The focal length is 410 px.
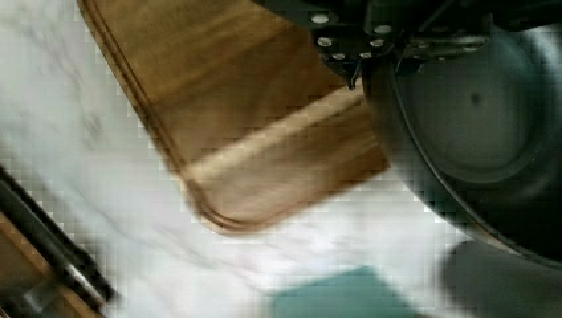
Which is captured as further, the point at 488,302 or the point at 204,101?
the point at 204,101

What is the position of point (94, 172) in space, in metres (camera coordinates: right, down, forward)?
(-0.178, 0.017, 0.379)

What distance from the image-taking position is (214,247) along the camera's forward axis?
390 mm

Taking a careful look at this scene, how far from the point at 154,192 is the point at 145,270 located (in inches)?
2.92

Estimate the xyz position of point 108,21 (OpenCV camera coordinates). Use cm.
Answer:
(-15.9, -11.8, 36.5)

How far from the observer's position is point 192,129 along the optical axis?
0.372 meters

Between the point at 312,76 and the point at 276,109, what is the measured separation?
0.046m

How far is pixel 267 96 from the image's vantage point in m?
0.378

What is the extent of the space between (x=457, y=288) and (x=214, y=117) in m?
0.266

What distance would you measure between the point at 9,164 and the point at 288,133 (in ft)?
0.839

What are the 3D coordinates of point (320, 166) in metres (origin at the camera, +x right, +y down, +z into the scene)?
(0.031, 0.011, 0.383)

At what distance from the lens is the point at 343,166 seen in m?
0.386

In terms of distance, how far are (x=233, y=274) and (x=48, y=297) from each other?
153 millimetres

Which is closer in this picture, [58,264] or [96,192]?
[58,264]

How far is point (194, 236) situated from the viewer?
388mm

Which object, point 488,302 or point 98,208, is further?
point 98,208

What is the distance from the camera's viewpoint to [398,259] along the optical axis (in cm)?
40.4

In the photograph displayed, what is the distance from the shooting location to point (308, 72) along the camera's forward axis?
1.251 feet

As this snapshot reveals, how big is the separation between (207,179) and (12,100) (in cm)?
19.2

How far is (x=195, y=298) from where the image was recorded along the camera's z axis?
38.9cm

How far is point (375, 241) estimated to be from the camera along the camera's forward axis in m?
0.402
